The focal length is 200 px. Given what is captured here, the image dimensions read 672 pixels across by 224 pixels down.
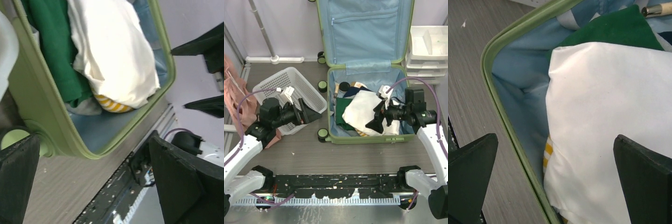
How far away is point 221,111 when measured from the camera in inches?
12.94

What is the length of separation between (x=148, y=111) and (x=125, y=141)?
0.17 meters

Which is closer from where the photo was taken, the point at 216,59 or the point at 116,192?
the point at 216,59

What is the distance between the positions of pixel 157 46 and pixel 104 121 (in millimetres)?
280

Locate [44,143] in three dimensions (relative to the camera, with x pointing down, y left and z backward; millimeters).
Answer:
(46, 99, -289)

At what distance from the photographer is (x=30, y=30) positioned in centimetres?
20.4

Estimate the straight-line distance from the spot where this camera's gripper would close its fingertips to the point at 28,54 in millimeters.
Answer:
129

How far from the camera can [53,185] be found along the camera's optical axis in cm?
33.9

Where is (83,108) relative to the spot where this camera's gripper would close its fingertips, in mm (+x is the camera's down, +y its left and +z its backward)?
(-26, 41, -237)

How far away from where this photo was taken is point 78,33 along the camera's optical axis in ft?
0.93

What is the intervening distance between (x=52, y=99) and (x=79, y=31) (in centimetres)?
11.7

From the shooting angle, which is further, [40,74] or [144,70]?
[144,70]

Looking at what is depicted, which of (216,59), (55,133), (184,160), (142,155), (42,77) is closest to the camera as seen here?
(184,160)

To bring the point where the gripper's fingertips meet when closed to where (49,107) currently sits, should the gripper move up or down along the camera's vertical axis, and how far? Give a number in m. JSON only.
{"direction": "up", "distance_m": 0.024}

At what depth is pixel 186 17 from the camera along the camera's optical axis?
700 millimetres

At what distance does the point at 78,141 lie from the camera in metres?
0.24

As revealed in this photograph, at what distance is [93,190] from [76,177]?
2.24 inches

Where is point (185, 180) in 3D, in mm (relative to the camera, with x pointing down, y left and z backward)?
(30, -32, -89)

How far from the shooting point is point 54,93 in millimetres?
220

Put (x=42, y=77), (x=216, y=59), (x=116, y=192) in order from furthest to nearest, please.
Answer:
1. (x=116, y=192)
2. (x=216, y=59)
3. (x=42, y=77)

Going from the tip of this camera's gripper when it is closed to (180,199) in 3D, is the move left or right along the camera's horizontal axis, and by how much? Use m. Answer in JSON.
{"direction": "right", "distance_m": 0.045}

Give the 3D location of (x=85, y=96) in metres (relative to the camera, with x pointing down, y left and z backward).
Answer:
(-0.026, 0.045, -0.335)

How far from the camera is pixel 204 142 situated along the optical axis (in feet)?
1.71

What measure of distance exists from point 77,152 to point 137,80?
205 mm

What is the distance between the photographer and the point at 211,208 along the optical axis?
7.0 centimetres

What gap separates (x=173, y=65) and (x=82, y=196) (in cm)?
39.3

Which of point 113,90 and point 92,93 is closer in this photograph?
point 113,90
